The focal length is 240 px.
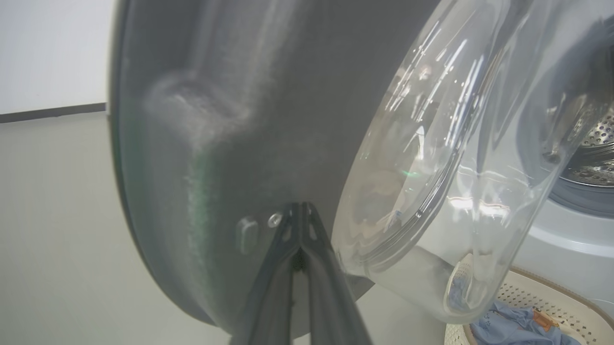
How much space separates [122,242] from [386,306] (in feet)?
2.54

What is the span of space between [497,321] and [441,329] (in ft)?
0.37

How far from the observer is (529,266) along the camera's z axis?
19.34 inches

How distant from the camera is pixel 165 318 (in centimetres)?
54.1

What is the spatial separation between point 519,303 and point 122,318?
0.92m

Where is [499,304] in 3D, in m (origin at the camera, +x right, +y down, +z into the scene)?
(0.432, 0.269, 0.512)

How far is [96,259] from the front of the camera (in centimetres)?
64.6

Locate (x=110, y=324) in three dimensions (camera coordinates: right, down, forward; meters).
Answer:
(-0.459, 0.325, 0.530)

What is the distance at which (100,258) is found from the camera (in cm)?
65.1

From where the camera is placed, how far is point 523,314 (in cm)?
48.6

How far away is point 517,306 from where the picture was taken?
0.51 m

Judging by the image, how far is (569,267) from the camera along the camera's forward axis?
44.1cm

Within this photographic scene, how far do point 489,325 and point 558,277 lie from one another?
177 millimetres

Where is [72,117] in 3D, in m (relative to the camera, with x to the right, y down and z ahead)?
(-1.444, -0.423, 1.387)

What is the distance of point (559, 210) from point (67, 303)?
1.10 meters

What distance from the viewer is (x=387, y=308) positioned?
1.837ft

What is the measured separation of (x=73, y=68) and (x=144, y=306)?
150.9 cm

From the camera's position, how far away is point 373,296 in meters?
0.58
